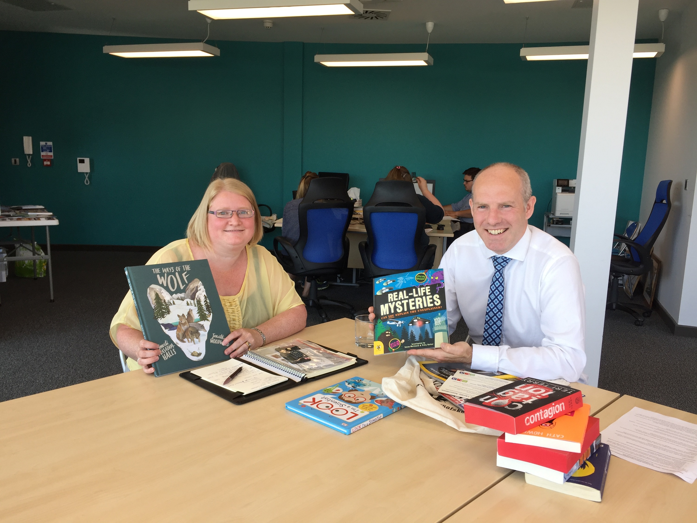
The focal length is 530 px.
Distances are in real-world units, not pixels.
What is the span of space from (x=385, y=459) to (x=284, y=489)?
239 millimetres

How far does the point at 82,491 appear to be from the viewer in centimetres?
104

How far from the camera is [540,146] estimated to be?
744 centimetres

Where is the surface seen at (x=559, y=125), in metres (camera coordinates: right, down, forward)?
(2.90, -1.87, 7.33)

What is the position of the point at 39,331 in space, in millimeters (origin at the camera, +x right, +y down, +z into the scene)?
(-2577, 580, 4449)

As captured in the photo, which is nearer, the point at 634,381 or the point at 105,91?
the point at 634,381

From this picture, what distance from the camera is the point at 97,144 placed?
8.18 m

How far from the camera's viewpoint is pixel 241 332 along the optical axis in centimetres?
180

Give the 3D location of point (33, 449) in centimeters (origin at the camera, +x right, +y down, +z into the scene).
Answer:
(-70, 42, 118)

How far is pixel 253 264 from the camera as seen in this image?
2104mm

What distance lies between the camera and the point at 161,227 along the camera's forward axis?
8430mm

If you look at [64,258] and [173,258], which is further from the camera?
[64,258]

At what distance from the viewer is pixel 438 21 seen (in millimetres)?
6410

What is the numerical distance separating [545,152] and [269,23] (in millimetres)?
4074

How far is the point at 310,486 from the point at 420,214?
11.4 ft

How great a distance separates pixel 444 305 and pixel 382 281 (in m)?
0.21

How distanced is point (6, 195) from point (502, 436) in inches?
349

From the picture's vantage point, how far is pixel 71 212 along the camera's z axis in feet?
27.0

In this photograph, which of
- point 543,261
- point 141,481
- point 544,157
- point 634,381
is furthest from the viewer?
point 544,157

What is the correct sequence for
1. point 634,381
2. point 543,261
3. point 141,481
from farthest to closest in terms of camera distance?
point 634,381 > point 543,261 > point 141,481

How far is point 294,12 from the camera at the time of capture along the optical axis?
4.08m

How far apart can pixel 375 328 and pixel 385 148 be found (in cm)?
664

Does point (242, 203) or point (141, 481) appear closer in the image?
point (141, 481)
